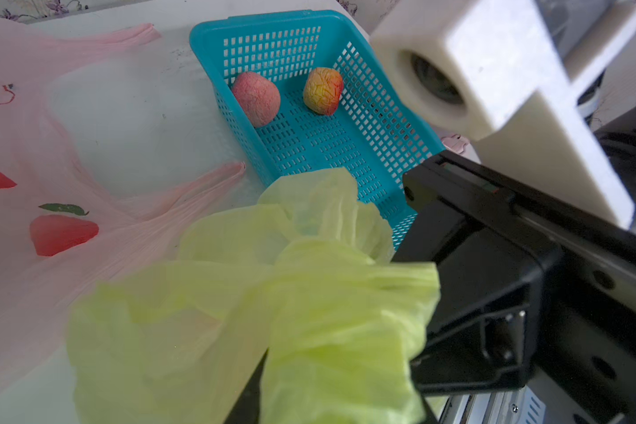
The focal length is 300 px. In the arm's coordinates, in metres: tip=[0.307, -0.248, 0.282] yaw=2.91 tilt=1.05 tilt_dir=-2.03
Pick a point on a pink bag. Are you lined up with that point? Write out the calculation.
Pink bag: at (19, 233)
Spot straight below the gripper: (237, 371)
Offset right in the image ≈ -0.222 m
Offset up in the image ≈ 0.108 m
Image right, in the arm's axes = (cos(yaw), sin(yaw)) = (cos(2.91), sin(2.91)) = (-0.973, 0.230)
Image up, in the arm's axes = (-sin(yaw), cos(yaw)) = (-0.230, -0.973)
Move = offset right × image right + offset up × image up = -0.222 × (-0.973, 0.230) + 0.108 × (-0.230, -0.973) = (0.191, -0.156) m
New position = tip + move = (0.307, -0.248) + (0.191, -0.156) = (0.498, -0.404) m
Length of the move = √(0.191² + (-0.156)²) = 0.247 m
Lined up (within 0.02 m)? 0.247 ≥ 0.02, so no
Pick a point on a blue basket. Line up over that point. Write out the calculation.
Blue basket: at (374, 138)
Spot straight below the gripper: (237, 371)
Offset right in the image ≈ 0.175 m
Offset up in the image ≈ 0.324 m
Image right, in the arm's axes = (cos(yaw), sin(yaw)) = (cos(2.91), sin(2.91)) = (-0.973, 0.230)
Image up, in the arm's axes = (-sin(yaw), cos(yaw)) = (-0.230, -0.973)
Move = offset right × image right + offset up × image up = 0.175 × (-0.973, 0.230) + 0.324 × (-0.230, -0.973) = (-0.245, -0.275) m
New position = tip + move = (0.307, -0.248) + (-0.245, -0.275) = (0.062, -0.523) m
Length of the move = √((-0.245)² + (-0.275)²) = 0.368 m
Already lined up (within 0.02 m)? 0.368 ≥ 0.02, so no
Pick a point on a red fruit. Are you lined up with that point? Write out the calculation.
Red fruit: at (57, 233)
Spot straight below the gripper: (237, 371)
Offset right in the image ≈ -0.193 m
Offset up in the image ≈ 0.113 m
Image right, in the arm's axes = (cos(yaw), sin(yaw)) = (cos(2.91), sin(2.91)) = (-0.973, 0.230)
Image up, in the arm's axes = (-sin(yaw), cos(yaw)) = (-0.230, -0.973)
Move = offset right × image right + offset up × image up = -0.193 × (-0.973, 0.230) + 0.113 × (-0.230, -0.973) = (0.162, -0.154) m
New position = tip + move = (0.307, -0.248) + (0.162, -0.154) = (0.469, -0.402) m
Length of the move = √(0.162² + (-0.154)²) = 0.224 m
Lined up (within 0.02 m)? 0.224 ≥ 0.02, so no
